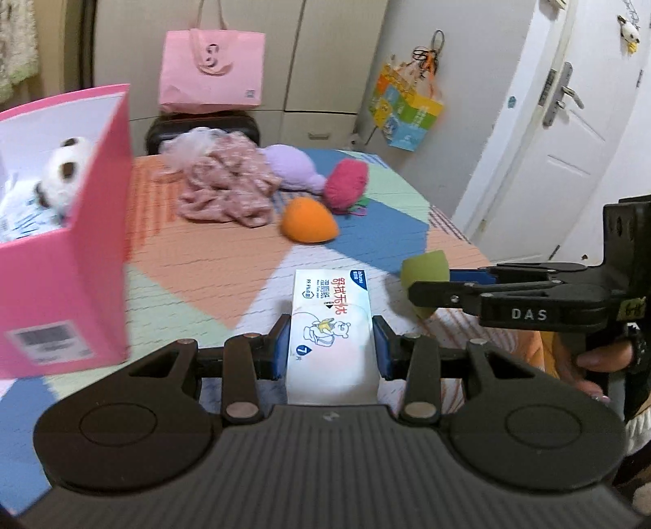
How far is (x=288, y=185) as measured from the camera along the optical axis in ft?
1.11

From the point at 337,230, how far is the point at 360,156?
249mm

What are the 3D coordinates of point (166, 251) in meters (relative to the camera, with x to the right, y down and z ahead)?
(-0.141, 0.000, 0.237)

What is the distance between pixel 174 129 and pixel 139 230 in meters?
0.65

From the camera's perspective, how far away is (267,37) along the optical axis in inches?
32.74

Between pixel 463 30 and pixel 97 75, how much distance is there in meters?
1.15

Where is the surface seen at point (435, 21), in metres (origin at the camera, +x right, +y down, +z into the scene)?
(0.358, -0.777, 0.760)

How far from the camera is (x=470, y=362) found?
8.5 cm

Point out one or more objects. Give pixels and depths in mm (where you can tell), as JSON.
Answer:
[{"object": "white door", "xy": [569, 135], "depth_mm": 737}, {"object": "orange sponge", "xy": [310, 222], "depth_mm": 272}, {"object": "colourful bag", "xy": [407, 110], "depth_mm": 809}, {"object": "white tissue pack", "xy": [331, 325], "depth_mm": 143}, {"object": "floral cloth", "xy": [228, 186], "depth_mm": 284}, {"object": "panda plush", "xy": [62, 175]}]

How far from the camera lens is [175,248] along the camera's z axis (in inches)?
9.60

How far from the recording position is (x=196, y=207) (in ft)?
0.88

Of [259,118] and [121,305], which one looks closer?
[121,305]

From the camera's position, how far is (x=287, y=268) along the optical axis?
258 millimetres

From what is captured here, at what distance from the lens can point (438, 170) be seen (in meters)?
0.89

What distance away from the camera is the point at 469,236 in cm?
95.3

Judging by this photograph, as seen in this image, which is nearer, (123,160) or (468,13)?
(123,160)

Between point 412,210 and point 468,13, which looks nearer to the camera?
point 412,210

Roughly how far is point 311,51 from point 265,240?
98.1 centimetres
